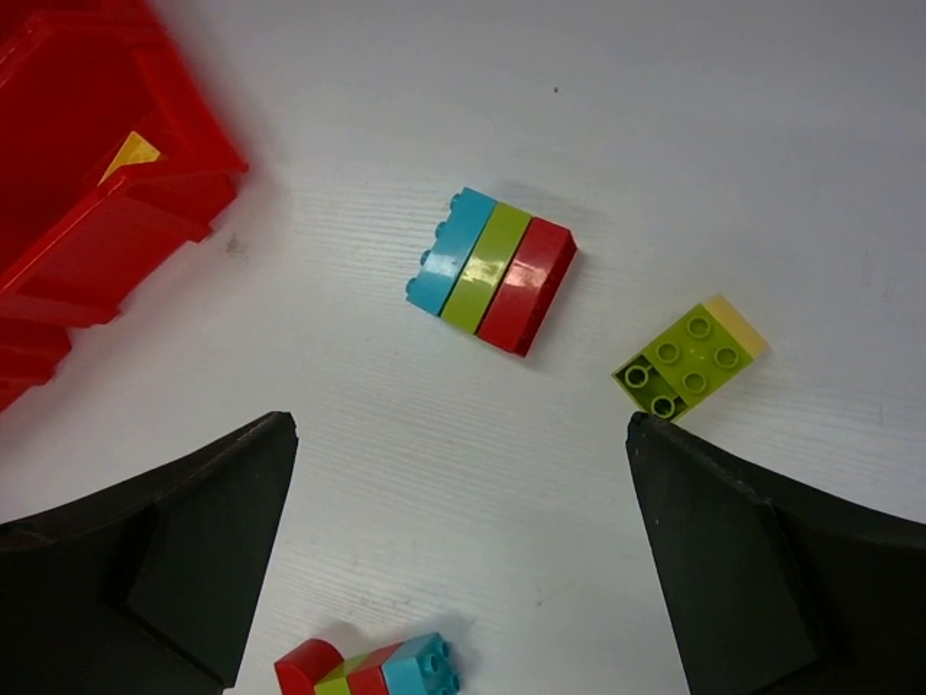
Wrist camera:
the depth at the lime green lego at pixel column 483, row 271? Answer: Estimated at 271 millimetres.
Check whether the width of the lime green lego at pixel column 483, row 271 is under 40 millimetres. (Y/N) Answer: Y
I'd like the real length of the lime green lego at pixel column 483, row 271, please. Answer: I'd put the lime green lego at pixel column 483, row 271 at 62 millimetres.
